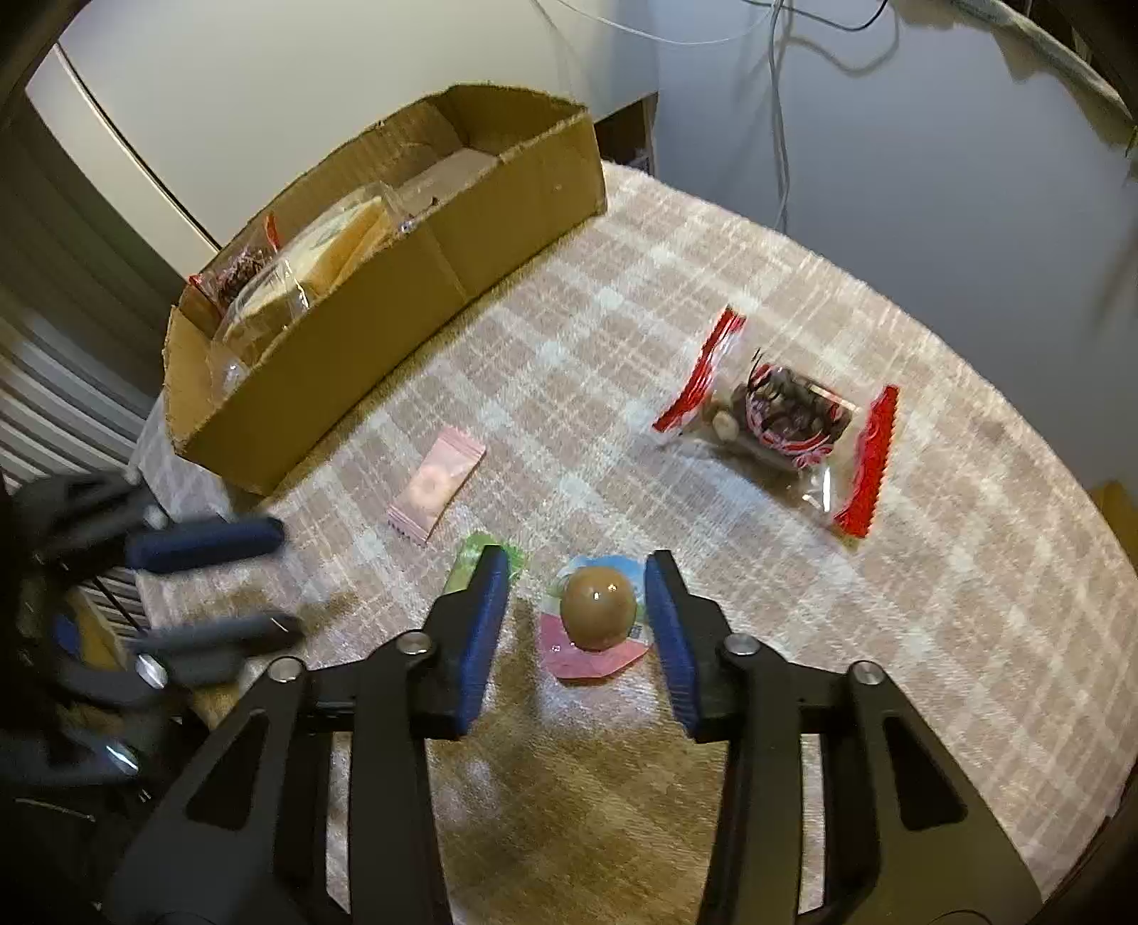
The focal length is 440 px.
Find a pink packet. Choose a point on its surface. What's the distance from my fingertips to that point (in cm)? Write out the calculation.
Where the fingertips would meet: pixel (575, 569), depth: about 12.9 cm
Pink packet: pixel (456, 454), depth: about 17.7 cm
Forward = object depth - fingertip depth = 17.7 - 12.9 = 4.8 cm
Right of the fingertips: about -4.9 cm
Down from the fingertips: about -3.4 cm
Distance = sqrt(forward^2 + right^2 + down^2) = sqrt(4.8^2 + (-4.9)^2 + (-3.4)^2) = 7.7 cm
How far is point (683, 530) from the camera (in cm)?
15.2
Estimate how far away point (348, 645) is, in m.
0.155
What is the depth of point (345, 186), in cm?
24.4
